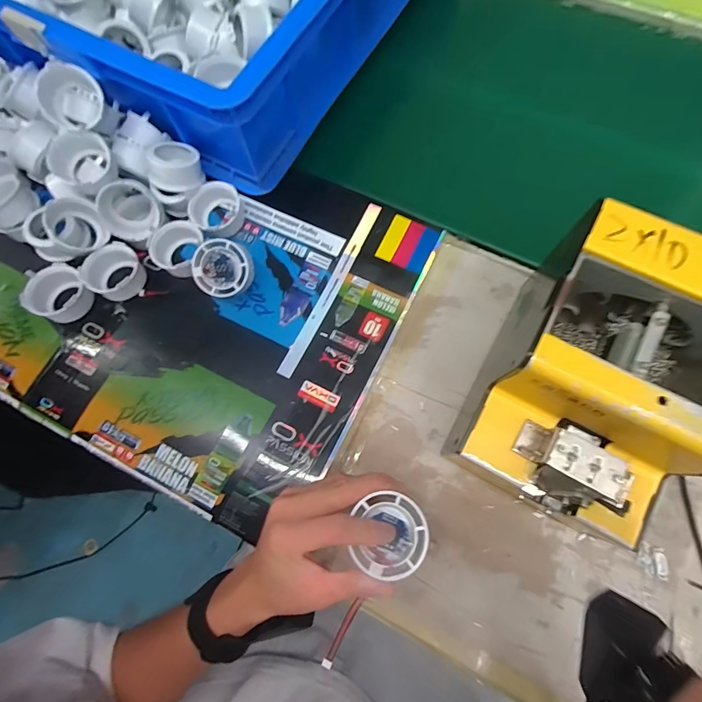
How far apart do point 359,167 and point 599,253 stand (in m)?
0.508

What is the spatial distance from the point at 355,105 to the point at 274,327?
1.339 feet

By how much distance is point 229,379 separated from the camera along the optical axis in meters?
0.373

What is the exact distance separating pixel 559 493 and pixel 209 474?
0.908ft

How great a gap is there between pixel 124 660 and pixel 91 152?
475 millimetres

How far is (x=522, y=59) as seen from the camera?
1.901 ft

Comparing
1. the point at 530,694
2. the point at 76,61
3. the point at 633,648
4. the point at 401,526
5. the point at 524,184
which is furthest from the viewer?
the point at 524,184

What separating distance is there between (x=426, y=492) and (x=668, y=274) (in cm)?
23.3

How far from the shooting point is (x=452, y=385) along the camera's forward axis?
1.192ft

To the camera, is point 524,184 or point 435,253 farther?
point 524,184

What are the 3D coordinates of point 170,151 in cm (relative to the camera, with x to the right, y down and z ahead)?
(-18.5, -20.4, 39.7)

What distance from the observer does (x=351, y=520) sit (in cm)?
25.1

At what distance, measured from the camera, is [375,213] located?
0.414 m

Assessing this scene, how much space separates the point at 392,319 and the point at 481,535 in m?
0.208

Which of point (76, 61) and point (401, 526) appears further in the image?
point (76, 61)

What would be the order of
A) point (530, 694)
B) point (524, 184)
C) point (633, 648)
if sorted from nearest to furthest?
point (633, 648) < point (530, 694) < point (524, 184)

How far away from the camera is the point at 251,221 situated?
42.2 cm

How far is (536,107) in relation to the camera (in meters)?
0.616

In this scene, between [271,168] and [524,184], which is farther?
[524,184]

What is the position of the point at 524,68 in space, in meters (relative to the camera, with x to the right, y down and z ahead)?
(0.263, -0.427, 0.586)

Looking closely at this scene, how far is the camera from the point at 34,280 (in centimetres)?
38.2

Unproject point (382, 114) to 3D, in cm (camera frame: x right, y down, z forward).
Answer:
(5.1, -38.2, 62.5)

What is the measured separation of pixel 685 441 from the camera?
20.5 centimetres
